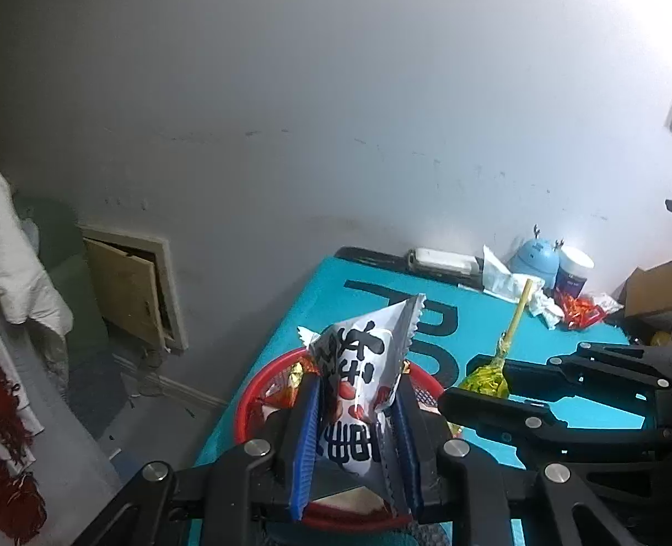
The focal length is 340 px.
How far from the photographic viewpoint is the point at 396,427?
91mm

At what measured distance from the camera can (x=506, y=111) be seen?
1.527ft

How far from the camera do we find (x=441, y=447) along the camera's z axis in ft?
0.238

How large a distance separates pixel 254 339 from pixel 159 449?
57.7cm

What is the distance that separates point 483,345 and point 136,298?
2.841 feet

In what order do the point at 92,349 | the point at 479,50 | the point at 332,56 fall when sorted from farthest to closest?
the point at 92,349 > the point at 332,56 > the point at 479,50

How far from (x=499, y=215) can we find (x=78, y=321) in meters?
1.066

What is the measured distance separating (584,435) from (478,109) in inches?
20.96

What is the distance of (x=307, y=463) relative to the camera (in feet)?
0.254

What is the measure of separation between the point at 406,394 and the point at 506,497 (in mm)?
49

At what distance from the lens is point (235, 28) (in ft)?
1.629

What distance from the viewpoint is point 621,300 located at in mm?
536

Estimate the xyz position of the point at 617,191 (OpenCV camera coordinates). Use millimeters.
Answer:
(520, -166, 458)

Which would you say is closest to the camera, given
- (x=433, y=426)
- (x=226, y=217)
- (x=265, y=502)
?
(x=265, y=502)

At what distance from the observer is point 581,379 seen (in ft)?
0.426

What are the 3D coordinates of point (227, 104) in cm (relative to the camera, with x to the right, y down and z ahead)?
(-21.1, -32.8, 57.6)

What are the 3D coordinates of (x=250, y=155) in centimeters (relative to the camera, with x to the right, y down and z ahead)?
(-16.6, -23.0, 61.6)

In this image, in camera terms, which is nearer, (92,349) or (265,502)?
(265,502)

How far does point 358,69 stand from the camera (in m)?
0.497

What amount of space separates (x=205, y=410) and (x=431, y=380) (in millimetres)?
1047

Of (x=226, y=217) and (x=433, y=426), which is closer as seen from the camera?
(x=433, y=426)

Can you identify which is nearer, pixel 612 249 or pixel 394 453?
pixel 394 453

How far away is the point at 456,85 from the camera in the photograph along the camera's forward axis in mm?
469
